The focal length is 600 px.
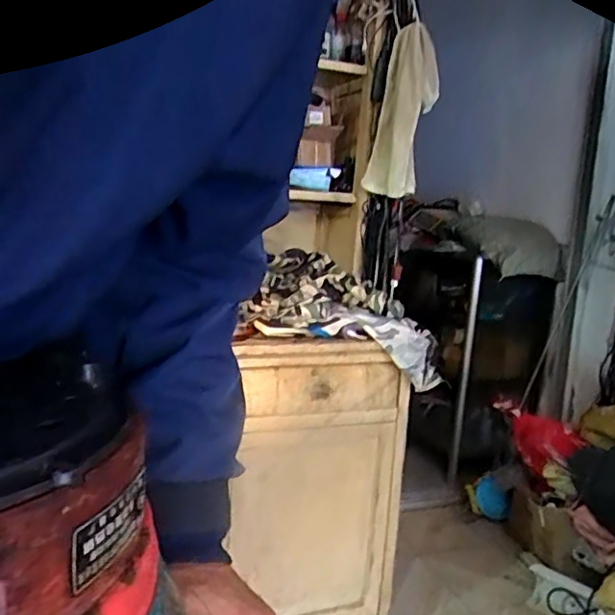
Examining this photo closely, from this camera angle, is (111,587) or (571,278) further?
(571,278)

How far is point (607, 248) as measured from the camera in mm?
2036

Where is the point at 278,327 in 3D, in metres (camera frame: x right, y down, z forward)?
(-0.066, 0.045, 1.349)

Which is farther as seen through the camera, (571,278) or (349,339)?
(571,278)

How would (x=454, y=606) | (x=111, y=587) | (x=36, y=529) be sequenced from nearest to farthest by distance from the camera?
(x=36, y=529) → (x=111, y=587) → (x=454, y=606)

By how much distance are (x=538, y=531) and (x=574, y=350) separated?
779 millimetres

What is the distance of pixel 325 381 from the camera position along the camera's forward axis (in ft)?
4.41

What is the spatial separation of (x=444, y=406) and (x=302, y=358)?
1.28 metres

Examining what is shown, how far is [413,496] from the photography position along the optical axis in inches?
81.40

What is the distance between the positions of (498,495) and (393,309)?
0.97 meters

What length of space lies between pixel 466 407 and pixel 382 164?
128.5 cm

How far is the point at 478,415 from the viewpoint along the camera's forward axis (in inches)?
92.91

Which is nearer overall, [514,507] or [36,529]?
[36,529]

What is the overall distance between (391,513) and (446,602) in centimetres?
44.1

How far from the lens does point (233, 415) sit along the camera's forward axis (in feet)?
1.51

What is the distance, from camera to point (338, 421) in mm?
1365

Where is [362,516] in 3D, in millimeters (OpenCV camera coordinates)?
(133, 503, 1436)

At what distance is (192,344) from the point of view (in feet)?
1.43

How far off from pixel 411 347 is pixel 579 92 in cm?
134.2

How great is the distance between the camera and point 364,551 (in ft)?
4.75

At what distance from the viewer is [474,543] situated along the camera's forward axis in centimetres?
188.7

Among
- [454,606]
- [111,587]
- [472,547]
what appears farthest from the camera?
[472,547]

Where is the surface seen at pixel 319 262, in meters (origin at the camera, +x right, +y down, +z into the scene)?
(0.029, -0.107, 1.429)
